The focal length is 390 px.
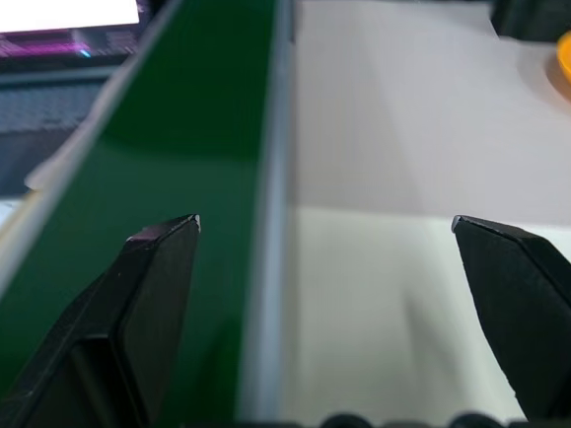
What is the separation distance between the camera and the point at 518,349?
7.6 cm

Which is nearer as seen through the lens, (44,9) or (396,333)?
(396,333)

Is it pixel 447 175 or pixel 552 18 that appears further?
pixel 552 18

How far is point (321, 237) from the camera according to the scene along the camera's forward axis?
0.667ft

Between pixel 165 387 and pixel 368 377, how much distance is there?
0.102 m

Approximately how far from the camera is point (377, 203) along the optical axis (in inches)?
8.69

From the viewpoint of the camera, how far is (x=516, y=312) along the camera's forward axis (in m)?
0.077

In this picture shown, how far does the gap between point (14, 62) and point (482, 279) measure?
0.570 meters

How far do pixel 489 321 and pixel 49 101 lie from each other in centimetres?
49.3

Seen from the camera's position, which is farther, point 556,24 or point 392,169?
point 556,24

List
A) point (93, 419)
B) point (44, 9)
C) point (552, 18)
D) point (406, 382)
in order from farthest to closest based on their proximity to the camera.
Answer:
point (44, 9) → point (552, 18) → point (406, 382) → point (93, 419)

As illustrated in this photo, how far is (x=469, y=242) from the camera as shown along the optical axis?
3.89 inches

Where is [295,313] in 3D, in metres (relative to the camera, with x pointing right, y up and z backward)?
(0.005, -0.044, -0.173)

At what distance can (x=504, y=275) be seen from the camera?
3.20 inches

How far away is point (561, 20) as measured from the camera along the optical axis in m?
0.319

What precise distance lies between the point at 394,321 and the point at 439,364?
0.024 metres

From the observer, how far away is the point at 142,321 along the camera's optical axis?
0.221 ft

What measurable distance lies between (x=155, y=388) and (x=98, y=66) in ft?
1.591

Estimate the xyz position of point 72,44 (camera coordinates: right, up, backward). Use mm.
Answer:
(-251, 200, -460)

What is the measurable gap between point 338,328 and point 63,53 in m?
0.477

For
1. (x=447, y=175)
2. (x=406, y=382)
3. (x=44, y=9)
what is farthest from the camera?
(x=44, y=9)

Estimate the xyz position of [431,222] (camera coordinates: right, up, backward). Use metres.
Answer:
(0.079, -0.005, -0.208)

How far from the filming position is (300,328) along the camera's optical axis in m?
0.168
